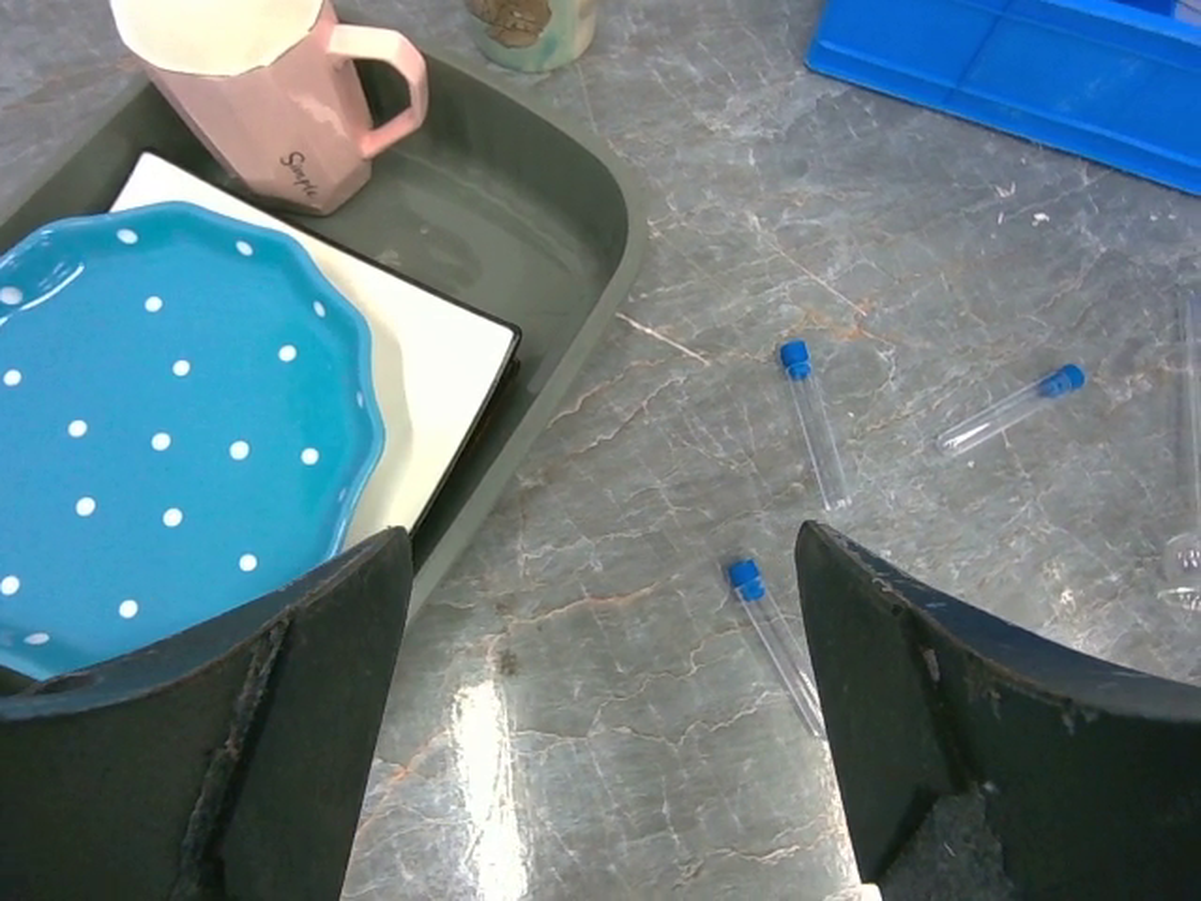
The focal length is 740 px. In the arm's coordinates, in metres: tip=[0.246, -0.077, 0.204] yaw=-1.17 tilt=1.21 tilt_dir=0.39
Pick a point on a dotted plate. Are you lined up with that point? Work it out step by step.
Dotted plate: pixel (194, 427)
Where the gripper would land, going straight down: (600, 636)
Gap right in the picture ≈ -0.169 m
Gap up in the picture ≈ 0.080 m
Picture right, in the arm's axes = (cos(yaw), sin(yaw)) = (cos(-1.17), sin(-1.17)) = (0.390, -0.921)
Picture up, in the arm's axes = (-sin(yaw), cos(yaw)) = (0.921, 0.390)
Move = gap right × picture right + gap up × picture up = -0.169 × (0.390, -0.921) + 0.080 × (0.921, 0.390) = (0.008, 0.187) m
Target = tip + move = (0.246, -0.077) + (0.008, 0.187) = (0.254, 0.110) m
Distance to move = √(0.008² + 0.187²) = 0.187 m
Lined up (within 0.02 m)? 0.187 ≥ 0.02, so no
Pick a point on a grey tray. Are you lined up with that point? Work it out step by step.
Grey tray: pixel (501, 207)
Where the gripper would land, going straight down: (600, 636)
Gap right in the picture ≈ -0.052 m
Gap up in the picture ≈ 0.223 m
Picture right, in the arm's axes = (cos(yaw), sin(yaw)) = (cos(-1.17), sin(-1.17)) = (0.390, -0.921)
Picture up, in the arm's axes = (-sin(yaw), cos(yaw)) = (0.921, 0.390)
Move = gap right × picture right + gap up × picture up = -0.052 × (0.390, -0.921) + 0.223 × (0.921, 0.390) = (0.185, 0.135) m
Target = tip + move = (0.246, -0.077) + (0.185, 0.135) = (0.431, 0.058) m
Distance to move = √(0.185² + 0.135²) = 0.229 m
Lined up (within 0.02 m)? 0.229 ≥ 0.02, so no
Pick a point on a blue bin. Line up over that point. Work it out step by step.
Blue bin: pixel (1094, 79)
Where the gripper would land, going straight down: (600, 636)
Gap right in the picture ≈ 0.252 m
Gap up in the picture ≈ 0.267 m
Picture right, in the arm's axes = (cos(yaw), sin(yaw)) = (cos(-1.17), sin(-1.17)) = (0.390, -0.921)
Picture up, in the arm's axes = (-sin(yaw), cos(yaw)) = (0.921, 0.390)
Move = gap right × picture right + gap up × picture up = 0.252 × (0.390, -0.921) + 0.267 × (0.921, 0.390) = (0.344, -0.128) m
Target = tip + move = (0.246, -0.077) + (0.344, -0.128) = (0.590, -0.205) m
Distance to move = √(0.344² + (-0.128)²) = 0.367 m
Lined up to begin with (within 0.02 m)? 0.367 ≥ 0.02, so no
